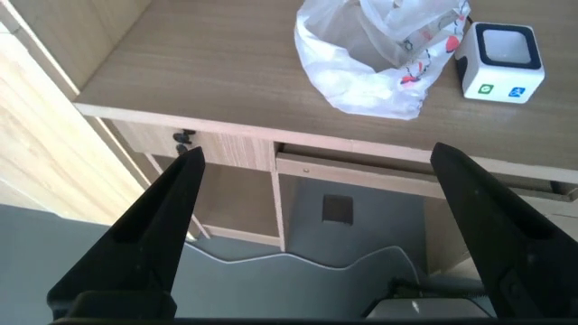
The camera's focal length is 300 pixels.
the depth at the surface at x=296, y=129?
[1] 43.9 cm [2] 86.9 cm
Answer: 1
closer one? the surface at x=478, y=152 / the surface at x=339, y=162
[1] the surface at x=339, y=162 [2] the surface at x=478, y=152
Answer: 2
What distance is the surface at x=365, y=257 from the camera at?
[1] 72.8 cm [2] 50.2 cm [3] 153.0 cm [4] 105.5 cm
Answer: 4
Seen from the camera, which is farther off, the surface at x=91, y=60 or the surface at x=457, y=269?
[1] the surface at x=91, y=60 [2] the surface at x=457, y=269
Answer: 2
Give me the direct distance from the surface at x=457, y=269 to the surface at x=478, y=152.
[1] 59.9 cm [2] 98.7 cm
Answer: 1
